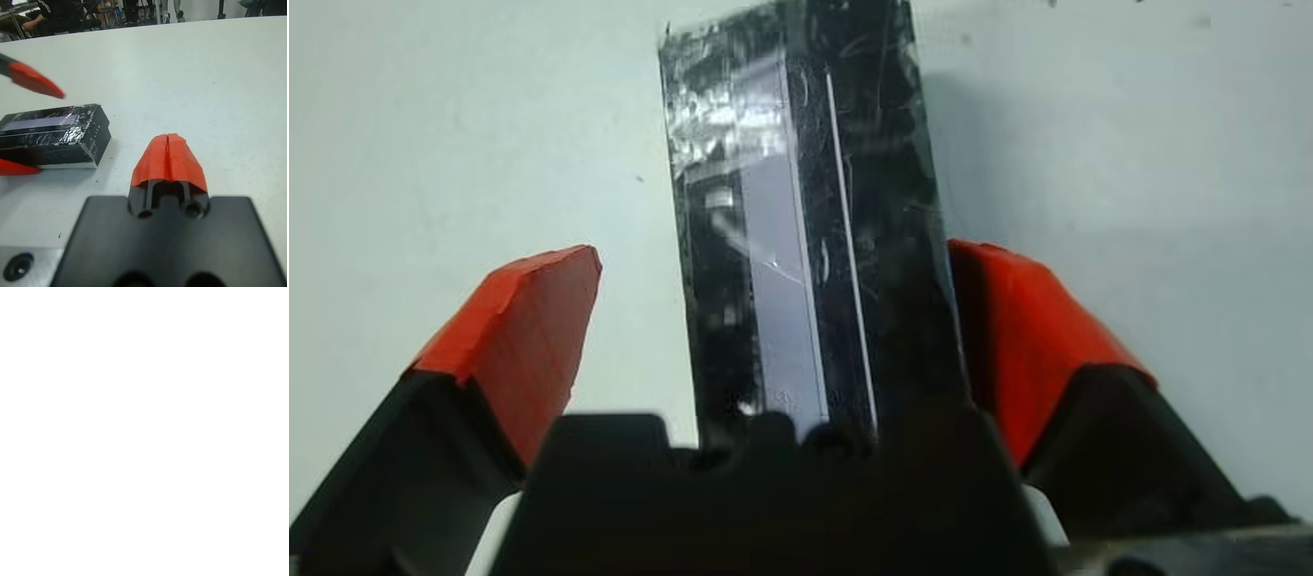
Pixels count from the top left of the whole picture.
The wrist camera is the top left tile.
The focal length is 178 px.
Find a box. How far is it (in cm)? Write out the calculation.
Position in the image: (53, 164)
Edge pixels: (42, 109), (42, 168)
Size in the image = 168 − 109 = 59 px
True size ≈ 5.4 cm
Depth = focal length × true size ÷ size in the image = 178 × 5.4 ÷ 59 = 16.3 cm
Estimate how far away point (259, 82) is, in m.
0.214
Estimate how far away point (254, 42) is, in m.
0.297
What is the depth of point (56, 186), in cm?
14.2
